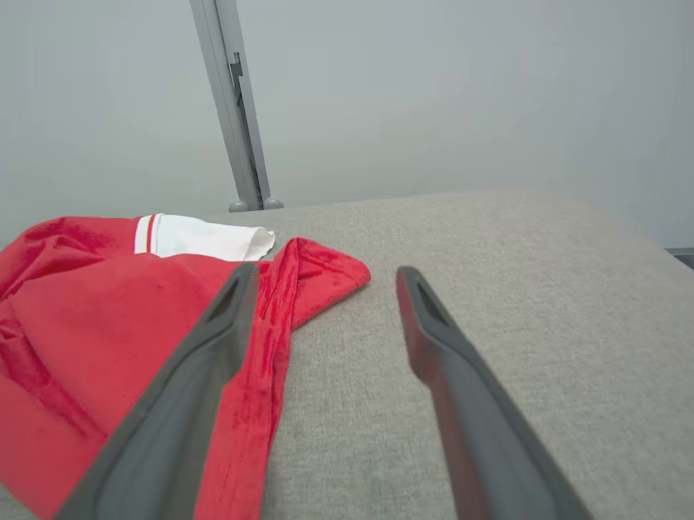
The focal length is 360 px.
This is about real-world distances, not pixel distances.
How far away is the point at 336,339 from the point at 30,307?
0.19 m

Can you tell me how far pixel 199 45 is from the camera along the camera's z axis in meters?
0.54

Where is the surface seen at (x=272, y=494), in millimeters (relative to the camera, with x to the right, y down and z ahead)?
(-35, 109, 162)

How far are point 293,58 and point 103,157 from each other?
0.39 m

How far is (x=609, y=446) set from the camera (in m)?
0.17

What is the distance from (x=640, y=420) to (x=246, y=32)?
64.0cm

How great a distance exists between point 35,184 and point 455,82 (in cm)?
79.5

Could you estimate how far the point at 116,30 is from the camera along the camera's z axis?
51.1 cm

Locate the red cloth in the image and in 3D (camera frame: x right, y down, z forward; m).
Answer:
(87, 339), at (-0.155, 0.047, 0.201)

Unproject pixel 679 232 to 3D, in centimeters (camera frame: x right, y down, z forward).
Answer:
(77.4, -6.5, 82.4)

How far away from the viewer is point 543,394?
197 millimetres

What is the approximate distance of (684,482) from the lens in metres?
0.16

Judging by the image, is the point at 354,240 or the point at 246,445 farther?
the point at 354,240

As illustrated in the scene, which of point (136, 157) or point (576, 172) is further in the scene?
point (576, 172)

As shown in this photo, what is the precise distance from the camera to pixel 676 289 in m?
0.26

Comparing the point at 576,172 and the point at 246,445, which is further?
the point at 576,172

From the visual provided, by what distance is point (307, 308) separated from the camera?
245mm

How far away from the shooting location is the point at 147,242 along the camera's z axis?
29.8 centimetres
